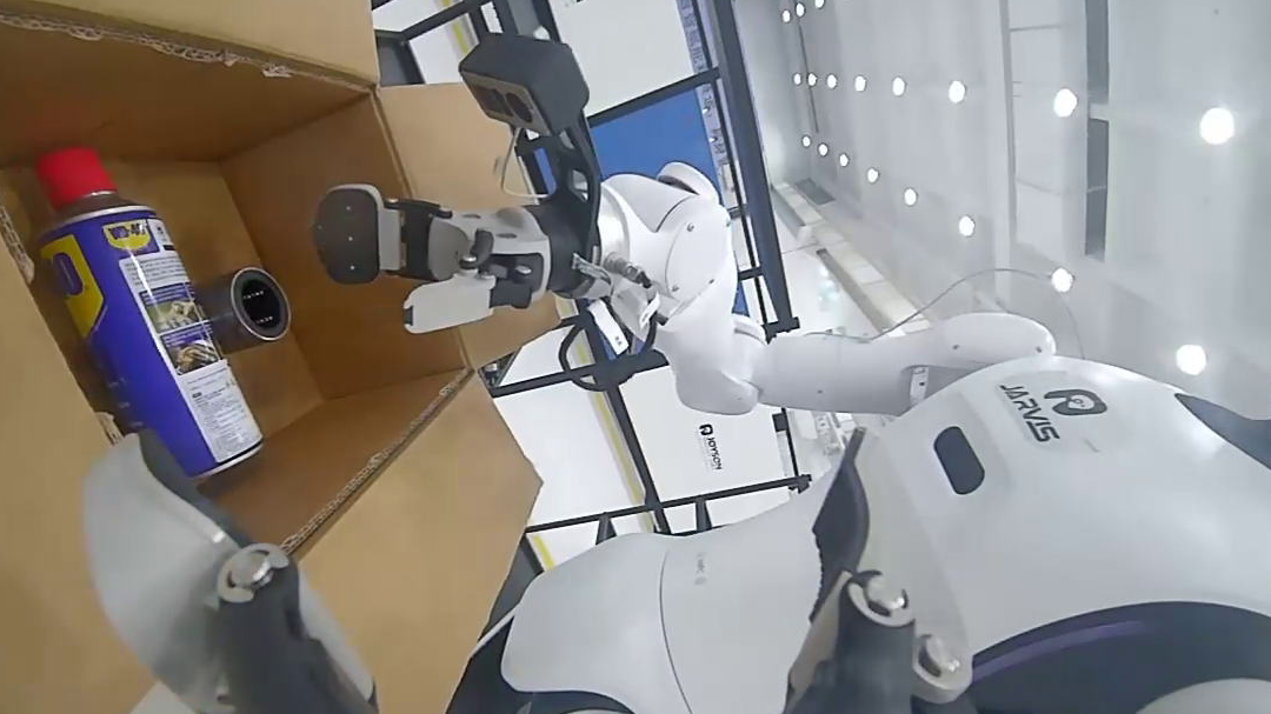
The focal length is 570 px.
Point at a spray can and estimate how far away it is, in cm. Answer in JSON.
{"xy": [114, 260], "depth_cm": 29.2}
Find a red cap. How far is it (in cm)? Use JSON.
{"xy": [72, 174], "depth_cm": 29.1}
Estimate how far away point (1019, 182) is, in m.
4.370
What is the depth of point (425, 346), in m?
0.480
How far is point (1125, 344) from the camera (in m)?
4.044
